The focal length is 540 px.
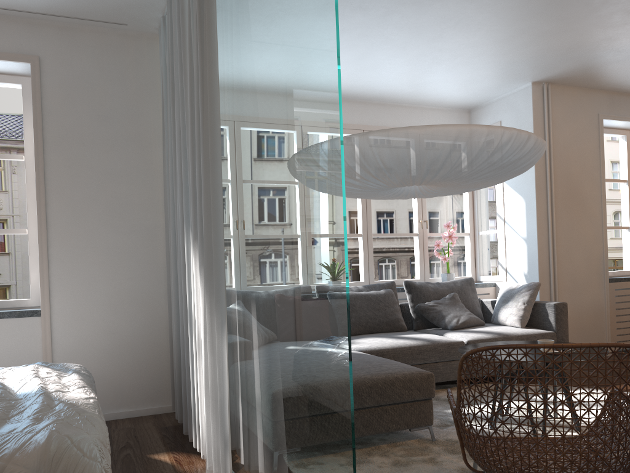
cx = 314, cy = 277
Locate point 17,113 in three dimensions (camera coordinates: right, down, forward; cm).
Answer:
(-2988, -1650, 5465)

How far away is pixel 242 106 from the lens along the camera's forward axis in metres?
2.30

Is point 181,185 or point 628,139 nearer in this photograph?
point 181,185

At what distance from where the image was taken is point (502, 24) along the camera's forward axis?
160 inches

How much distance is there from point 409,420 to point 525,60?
3.51 meters

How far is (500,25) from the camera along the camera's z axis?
13.4 ft

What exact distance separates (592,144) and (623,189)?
76.3ft

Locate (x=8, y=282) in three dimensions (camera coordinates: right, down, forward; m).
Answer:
(-30.95, 0.56, 54.91)

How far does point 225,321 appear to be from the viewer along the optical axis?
240cm

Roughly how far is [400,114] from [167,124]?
3.01m

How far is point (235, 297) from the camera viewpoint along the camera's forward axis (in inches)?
100.0

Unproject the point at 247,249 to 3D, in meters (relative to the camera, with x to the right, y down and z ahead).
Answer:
(-0.29, -0.12, 2.32)

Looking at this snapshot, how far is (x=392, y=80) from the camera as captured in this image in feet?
17.0

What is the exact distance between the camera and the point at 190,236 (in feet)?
9.82

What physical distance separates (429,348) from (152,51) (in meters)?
3.04

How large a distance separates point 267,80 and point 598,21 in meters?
3.35

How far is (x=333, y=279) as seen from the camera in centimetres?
149

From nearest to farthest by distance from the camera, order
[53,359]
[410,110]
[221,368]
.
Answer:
[221,368], [53,359], [410,110]

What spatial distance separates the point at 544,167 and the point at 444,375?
100 inches

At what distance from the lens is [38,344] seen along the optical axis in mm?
3708

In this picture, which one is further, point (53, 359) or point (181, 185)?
point (53, 359)

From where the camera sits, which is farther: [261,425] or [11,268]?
[11,268]

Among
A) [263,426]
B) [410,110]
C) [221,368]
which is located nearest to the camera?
[263,426]
